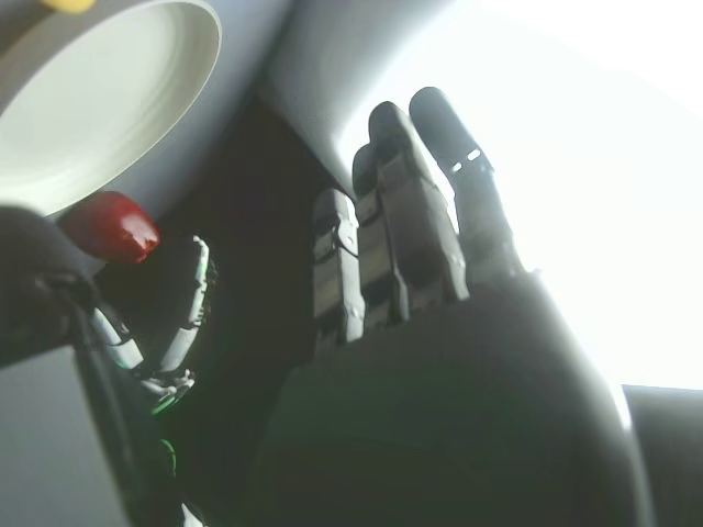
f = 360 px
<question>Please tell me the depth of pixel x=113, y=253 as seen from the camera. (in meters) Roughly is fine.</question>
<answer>About 0.38 meters</answer>
